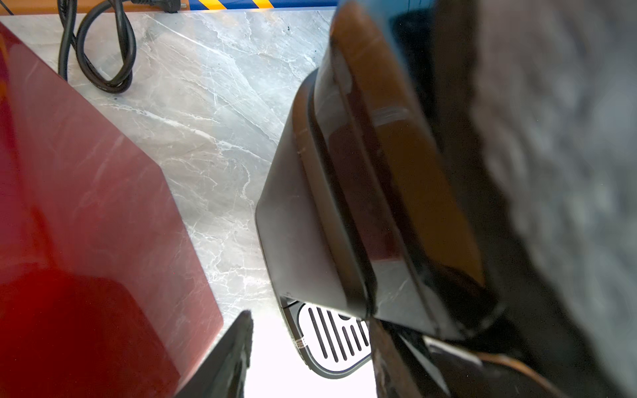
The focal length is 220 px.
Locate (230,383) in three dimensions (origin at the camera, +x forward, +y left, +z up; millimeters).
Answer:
(74, 27, -58)

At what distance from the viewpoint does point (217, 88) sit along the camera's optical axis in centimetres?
29.8

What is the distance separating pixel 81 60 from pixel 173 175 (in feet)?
0.498

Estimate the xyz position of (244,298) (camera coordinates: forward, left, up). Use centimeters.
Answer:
(23.6, 7.1, -10.2)

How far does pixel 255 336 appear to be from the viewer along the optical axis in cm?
22.9

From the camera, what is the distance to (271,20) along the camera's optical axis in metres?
0.361

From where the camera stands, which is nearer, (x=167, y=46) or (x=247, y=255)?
(x=247, y=255)

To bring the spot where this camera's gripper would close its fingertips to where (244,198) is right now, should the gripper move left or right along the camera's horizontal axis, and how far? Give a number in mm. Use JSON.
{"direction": "left", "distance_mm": 81}

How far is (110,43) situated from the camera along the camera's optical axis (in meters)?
0.274

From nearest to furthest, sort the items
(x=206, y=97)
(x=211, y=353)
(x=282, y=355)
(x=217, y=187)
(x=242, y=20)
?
(x=211, y=353) → (x=282, y=355) → (x=217, y=187) → (x=206, y=97) → (x=242, y=20)

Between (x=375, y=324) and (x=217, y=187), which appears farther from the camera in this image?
(x=217, y=187)

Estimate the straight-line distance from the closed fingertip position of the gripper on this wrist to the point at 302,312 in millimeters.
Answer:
168

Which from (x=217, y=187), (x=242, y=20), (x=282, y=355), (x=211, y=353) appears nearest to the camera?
(x=211, y=353)

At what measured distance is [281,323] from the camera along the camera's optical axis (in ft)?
0.784

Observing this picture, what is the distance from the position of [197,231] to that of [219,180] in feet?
0.195

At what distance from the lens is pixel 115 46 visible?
10.80 inches

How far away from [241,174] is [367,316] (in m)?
0.227

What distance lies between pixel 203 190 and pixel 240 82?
15.4 cm

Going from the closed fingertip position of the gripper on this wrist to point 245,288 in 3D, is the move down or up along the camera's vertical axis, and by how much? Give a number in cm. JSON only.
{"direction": "down", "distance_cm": 4.2}

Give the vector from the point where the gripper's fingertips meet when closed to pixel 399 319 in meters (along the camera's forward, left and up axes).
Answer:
(-0.023, -0.028, 0.013)

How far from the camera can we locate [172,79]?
0.931ft

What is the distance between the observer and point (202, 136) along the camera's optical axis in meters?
0.273

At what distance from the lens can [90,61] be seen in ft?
0.853

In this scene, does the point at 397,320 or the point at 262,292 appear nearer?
the point at 397,320

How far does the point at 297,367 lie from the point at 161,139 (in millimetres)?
281

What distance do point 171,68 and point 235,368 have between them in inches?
13.21

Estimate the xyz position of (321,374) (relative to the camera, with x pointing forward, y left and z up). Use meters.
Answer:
(0.236, -0.011, -0.178)
